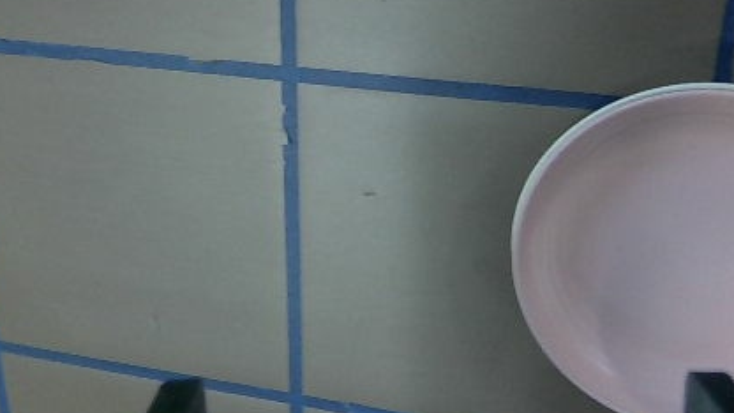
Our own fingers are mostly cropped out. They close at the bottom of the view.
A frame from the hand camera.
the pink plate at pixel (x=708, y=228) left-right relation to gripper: Right
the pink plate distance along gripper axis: 29.3 cm
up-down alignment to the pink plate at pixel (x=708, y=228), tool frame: Down 4.5 cm
